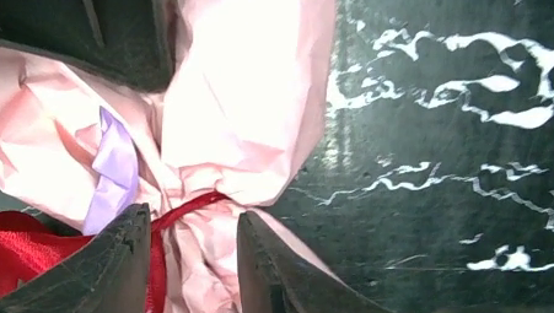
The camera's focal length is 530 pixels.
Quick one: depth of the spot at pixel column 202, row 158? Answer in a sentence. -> It's roughly 18.9 centimetres from the lens.
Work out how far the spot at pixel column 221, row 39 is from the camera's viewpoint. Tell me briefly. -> Depth: 18.1 centimetres.
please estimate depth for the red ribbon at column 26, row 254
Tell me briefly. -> Looks like 16.9 centimetres.
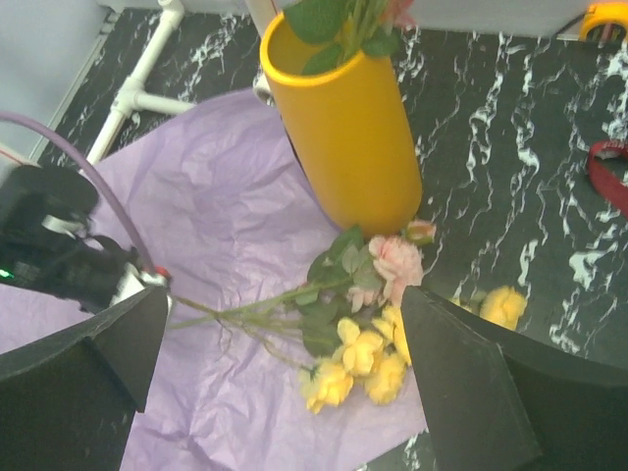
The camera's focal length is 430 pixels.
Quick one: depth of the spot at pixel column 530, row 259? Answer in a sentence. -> It's roughly 47.6 centimetres from the lens.
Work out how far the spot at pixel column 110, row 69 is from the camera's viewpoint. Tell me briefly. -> Depth: 78.2 centimetres.
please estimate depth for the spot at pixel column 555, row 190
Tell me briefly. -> Looks like 49.4 centimetres.
